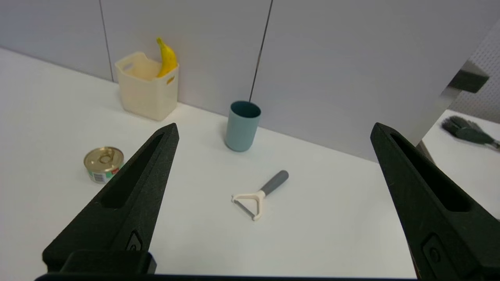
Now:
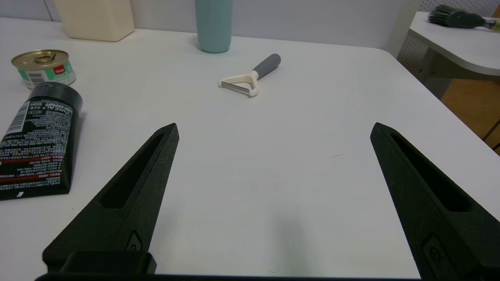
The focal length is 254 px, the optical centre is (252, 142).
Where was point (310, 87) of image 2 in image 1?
[305, 213]
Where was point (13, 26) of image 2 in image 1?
[83, 86]
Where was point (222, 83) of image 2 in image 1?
[234, 201]
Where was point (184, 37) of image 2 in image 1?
[215, 122]
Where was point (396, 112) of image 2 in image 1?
[366, 259]
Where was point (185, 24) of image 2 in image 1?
[219, 108]
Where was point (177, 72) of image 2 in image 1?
[202, 173]
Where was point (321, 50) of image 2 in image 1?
[328, 160]
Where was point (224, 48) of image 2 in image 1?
[245, 148]
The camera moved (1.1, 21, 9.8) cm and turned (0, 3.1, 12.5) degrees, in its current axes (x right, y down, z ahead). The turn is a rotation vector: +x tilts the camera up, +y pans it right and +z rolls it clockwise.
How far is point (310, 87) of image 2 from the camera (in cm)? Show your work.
Same point in image 1: (305, 213)
Lens distortion: small
Without the rotation = (305, 213) rotated by (0, -3.1, -12.5) degrees = (305, 201)
Shift in y = 201 − 87 = 114 px
Pixels from centre = 201 − 142 = 59 px
Depth = (focal length × move down − pixels from centre × move ahead) / shift = (254 × 21 − 59 × 9.8) / 114 = (5334 − 578.2) / 114 = 4755.8 / 114 = 41.7 cm
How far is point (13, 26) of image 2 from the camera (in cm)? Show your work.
Same point in image 1: (83, 86)
Lens distortion: small
Without the rotation = (83, 86) rotated by (0, -3.1, -12.5) degrees = (54, 125)
Shift in y = 125 − 26 = 99 px
Pixels from centre = 125 − 142 = -17 px
Depth = (focal length × move down − pixels from centre × move ahead) / shift = (254 × 21 − (-17) × 9.8) / 99 = (5334 − (-166.6)) / 99 = 5500.6 / 99 = 55.6 cm
